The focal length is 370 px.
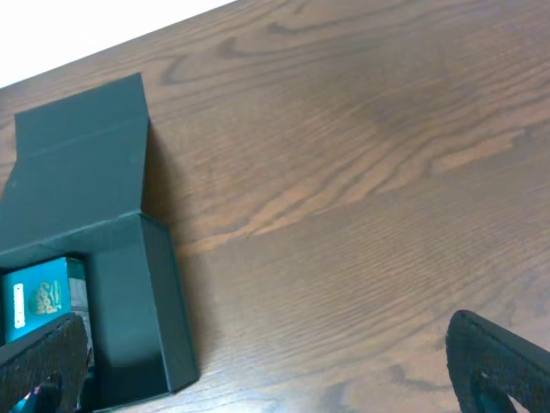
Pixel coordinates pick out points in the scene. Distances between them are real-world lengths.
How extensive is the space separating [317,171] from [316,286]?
0.450 ft

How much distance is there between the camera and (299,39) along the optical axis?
0.513 metres

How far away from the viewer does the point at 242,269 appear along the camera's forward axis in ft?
1.426

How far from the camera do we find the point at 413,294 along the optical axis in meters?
0.407

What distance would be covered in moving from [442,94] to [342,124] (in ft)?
0.425

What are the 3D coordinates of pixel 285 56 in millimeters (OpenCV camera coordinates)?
(15, -205, 508)

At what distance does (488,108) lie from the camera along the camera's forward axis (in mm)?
455

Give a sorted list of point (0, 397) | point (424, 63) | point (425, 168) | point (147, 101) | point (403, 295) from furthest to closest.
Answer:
point (147, 101) → point (424, 63) → point (425, 168) → point (403, 295) → point (0, 397)

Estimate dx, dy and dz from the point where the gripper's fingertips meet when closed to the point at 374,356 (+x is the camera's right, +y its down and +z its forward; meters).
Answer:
(0.108, 0.123, 0.300)

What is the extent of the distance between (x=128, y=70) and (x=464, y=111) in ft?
1.501

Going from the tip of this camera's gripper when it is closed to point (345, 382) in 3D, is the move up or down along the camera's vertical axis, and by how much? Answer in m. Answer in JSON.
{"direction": "down", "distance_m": 0.149}

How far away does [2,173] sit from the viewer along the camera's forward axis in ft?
1.665

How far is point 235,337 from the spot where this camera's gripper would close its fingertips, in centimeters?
34.1

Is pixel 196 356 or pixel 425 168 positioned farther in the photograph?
pixel 425 168

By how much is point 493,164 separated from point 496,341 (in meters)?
0.421

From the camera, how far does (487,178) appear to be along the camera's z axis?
1.419 feet

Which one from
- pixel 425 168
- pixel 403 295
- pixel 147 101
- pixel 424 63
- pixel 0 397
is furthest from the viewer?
pixel 147 101

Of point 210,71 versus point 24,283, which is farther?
point 210,71

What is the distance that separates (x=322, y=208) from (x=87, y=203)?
26.6 cm

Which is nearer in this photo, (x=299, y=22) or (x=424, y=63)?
(x=424, y=63)

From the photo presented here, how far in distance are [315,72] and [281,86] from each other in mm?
49

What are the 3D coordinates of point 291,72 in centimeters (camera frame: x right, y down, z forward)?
(2.2, -18.0, 50.0)

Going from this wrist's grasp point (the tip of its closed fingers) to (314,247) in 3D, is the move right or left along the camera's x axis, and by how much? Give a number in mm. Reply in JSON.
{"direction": "right", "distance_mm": 49}

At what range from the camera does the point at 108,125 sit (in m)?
0.507

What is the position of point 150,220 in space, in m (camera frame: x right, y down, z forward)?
(-0.136, 0.016, 0.400)

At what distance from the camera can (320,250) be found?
431mm

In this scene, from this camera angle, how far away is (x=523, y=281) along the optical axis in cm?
39.9
